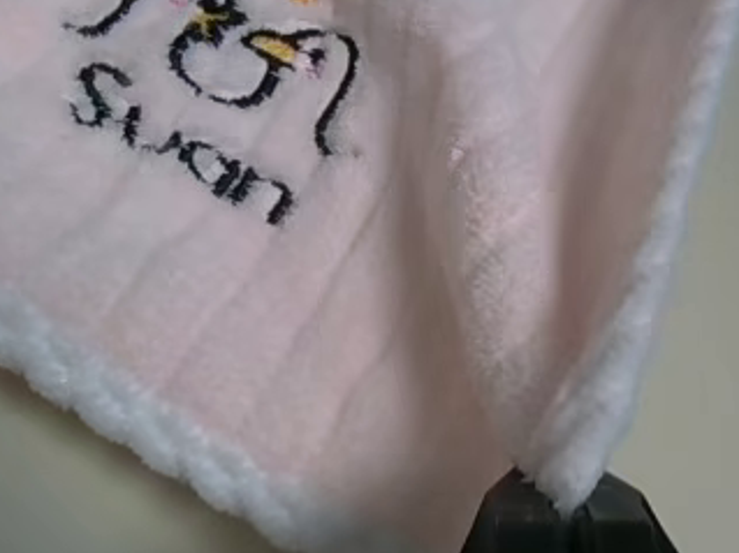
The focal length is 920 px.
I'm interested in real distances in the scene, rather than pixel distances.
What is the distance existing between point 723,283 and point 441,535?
4.52 inches

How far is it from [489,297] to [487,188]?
0.061ft

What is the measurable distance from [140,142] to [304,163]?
2.4 centimetres

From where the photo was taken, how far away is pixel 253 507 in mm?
127

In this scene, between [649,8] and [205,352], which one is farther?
[649,8]

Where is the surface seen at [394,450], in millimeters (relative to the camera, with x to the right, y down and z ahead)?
(4, 25, 130)

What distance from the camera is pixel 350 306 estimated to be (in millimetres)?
139

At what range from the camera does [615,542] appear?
0.08 metres

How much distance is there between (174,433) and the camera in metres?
0.13

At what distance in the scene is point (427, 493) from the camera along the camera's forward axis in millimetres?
127

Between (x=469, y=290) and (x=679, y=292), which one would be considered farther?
(x=679, y=292)

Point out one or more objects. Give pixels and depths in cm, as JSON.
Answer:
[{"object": "towel", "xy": [422, 170], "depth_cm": 14.6}]

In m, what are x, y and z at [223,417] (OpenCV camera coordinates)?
(-0.020, 0.020, 0.128)

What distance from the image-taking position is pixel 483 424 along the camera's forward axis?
0.422 ft

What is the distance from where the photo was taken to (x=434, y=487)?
0.13 m

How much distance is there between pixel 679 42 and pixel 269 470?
10.9 centimetres

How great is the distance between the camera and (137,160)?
0.14 metres
